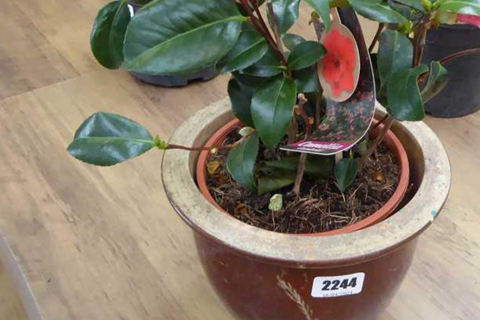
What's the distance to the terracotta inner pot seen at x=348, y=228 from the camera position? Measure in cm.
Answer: 82.2
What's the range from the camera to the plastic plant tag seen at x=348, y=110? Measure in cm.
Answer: 78.0
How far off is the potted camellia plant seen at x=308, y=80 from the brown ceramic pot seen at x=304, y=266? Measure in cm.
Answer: 16.3
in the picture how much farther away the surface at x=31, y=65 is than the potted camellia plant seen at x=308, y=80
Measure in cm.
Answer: 60.0
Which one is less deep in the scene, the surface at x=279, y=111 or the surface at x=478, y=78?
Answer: surface at x=279, y=111
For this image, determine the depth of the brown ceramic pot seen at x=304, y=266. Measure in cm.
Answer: 78.2
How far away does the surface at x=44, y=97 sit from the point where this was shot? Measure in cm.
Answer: 129.8
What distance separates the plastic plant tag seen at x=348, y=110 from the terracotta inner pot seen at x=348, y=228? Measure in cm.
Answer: 11.7
